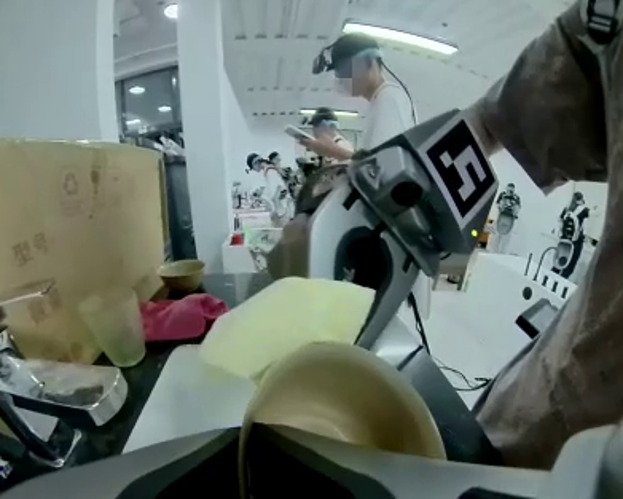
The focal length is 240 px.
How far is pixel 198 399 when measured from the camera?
0.726 ft

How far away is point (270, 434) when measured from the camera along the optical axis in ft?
0.259

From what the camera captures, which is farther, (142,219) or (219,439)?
(142,219)

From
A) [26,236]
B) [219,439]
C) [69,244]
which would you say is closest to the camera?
[219,439]

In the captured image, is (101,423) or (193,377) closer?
(101,423)

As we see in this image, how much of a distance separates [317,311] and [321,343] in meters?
0.023

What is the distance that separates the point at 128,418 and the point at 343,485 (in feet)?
0.879

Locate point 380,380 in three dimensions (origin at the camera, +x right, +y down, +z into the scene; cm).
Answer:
(4.4, 7.6, 13.3)

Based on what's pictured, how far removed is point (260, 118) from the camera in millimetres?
4974

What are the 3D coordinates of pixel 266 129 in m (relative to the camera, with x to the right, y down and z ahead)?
(-0.859, -2.617, 5.079)

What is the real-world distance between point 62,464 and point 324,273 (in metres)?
0.297

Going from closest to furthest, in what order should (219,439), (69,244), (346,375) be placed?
(219,439)
(346,375)
(69,244)

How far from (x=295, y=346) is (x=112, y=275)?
0.412 meters

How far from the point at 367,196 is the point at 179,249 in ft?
5.612

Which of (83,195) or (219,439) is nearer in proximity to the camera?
(219,439)

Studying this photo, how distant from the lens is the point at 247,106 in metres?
4.441

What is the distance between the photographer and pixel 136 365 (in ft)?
0.812

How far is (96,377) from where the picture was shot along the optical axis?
0.338 ft

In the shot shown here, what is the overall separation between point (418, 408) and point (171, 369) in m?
0.295

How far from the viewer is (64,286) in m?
0.212

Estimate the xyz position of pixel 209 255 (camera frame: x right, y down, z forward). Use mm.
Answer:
(-649, 26, 1461)

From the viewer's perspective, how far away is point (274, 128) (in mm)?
5131

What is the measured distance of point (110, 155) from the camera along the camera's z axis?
0.322m
